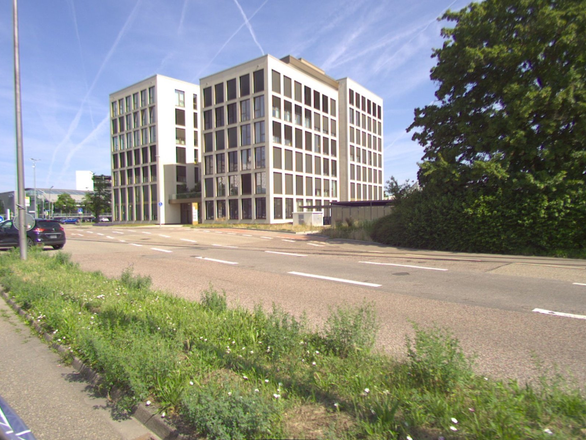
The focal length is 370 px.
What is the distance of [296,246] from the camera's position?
20079 mm

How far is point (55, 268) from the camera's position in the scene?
368 inches

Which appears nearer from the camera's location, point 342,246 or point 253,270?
point 253,270

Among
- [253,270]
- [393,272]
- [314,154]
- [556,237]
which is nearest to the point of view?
[393,272]

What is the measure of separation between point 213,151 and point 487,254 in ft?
158

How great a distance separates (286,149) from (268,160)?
4.68 metres

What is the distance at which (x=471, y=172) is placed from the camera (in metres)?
16.6

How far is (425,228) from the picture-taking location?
18.3m

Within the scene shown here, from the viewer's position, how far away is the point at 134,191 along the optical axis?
7072cm

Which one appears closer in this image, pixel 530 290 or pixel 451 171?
pixel 530 290

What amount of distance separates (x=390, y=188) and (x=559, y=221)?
888cm

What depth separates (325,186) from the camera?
63.2m

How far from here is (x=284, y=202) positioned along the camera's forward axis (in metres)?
53.3

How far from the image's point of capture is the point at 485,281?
839 cm

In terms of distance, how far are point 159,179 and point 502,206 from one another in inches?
2387

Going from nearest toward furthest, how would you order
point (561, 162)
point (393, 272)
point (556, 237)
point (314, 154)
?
1. point (393, 272)
2. point (556, 237)
3. point (561, 162)
4. point (314, 154)

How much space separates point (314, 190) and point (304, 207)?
10233 millimetres

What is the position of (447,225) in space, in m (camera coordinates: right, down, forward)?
(7.24, 0.24, 17.33)

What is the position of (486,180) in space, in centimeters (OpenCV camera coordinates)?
(855, -168, 1644)

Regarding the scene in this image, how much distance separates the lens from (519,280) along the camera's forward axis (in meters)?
8.64

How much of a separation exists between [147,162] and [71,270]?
6405 cm

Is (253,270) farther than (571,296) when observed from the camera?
Yes

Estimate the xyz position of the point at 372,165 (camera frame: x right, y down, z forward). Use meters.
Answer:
(16.87, -11.34, 78.62)
